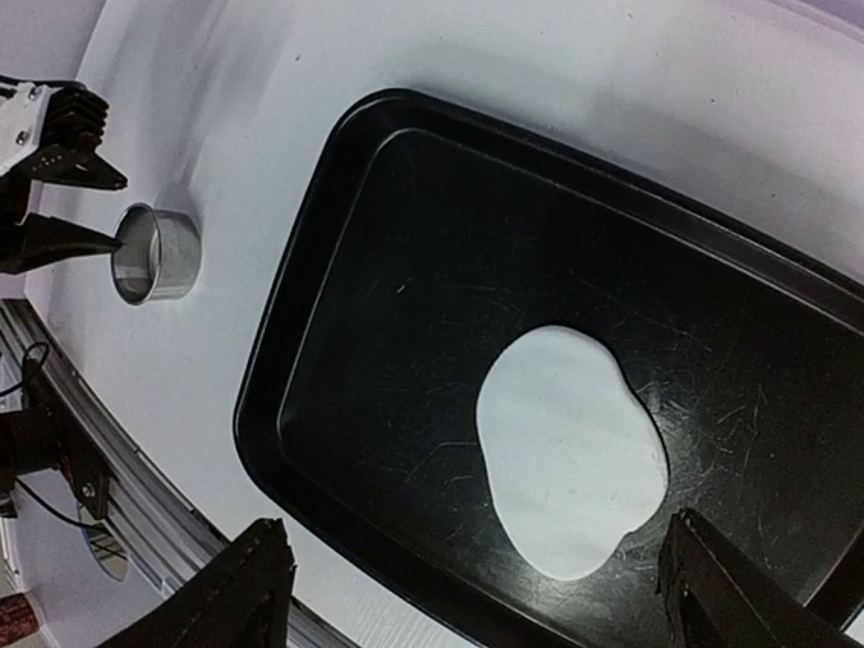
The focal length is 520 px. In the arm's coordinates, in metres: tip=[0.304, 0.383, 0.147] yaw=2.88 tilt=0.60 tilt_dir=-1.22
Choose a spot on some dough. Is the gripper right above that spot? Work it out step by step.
Dough: pixel (571, 451)
Spot straight below the gripper: (591, 401)
Error right in the picture ≈ -0.009 m
Error up in the picture ≈ -0.024 m
Picture right, in the arm's axes = (cos(yaw), sin(yaw)) = (cos(2.88), sin(2.88)) = (-0.966, 0.259)
Picture up, in the arm's axes = (-sin(yaw), cos(yaw)) = (-0.259, -0.966)
Move = error right × picture right + error up × picture up = -0.009 × (-0.966, 0.259) + (-0.024) × (-0.259, -0.966) = (0.015, 0.021) m
Goal = tip + move = (0.304, 0.383) + (0.015, 0.021) = (0.319, 0.404) m
Distance to move = √(0.015² + 0.021²) = 0.026 m
Lined up (within 0.02 m)? 0.026 ≥ 0.02, so no
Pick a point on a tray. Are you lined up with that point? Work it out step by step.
Tray: pixel (381, 222)
Spot straight below the gripper: (591, 401)
Error right in the picture ≈ -0.110 m
Error up in the picture ≈ 0.090 m
Picture right, in the arm's axes = (cos(yaw), sin(yaw)) = (cos(2.88), sin(2.88)) = (-0.966, 0.259)
Picture up, in the arm's axes = (-sin(yaw), cos(yaw)) = (-0.259, -0.966)
Move = error right × picture right + error up × picture up = -0.110 × (-0.966, 0.259) + 0.090 × (-0.259, -0.966) = (0.083, -0.115) m
Goal = tip + move = (0.304, 0.383) + (0.083, -0.115) = (0.387, 0.268) m
Distance to move = √(0.083² + (-0.115)²) = 0.142 m
Lined up (within 0.02 m)? 0.142 ≥ 0.02, so no
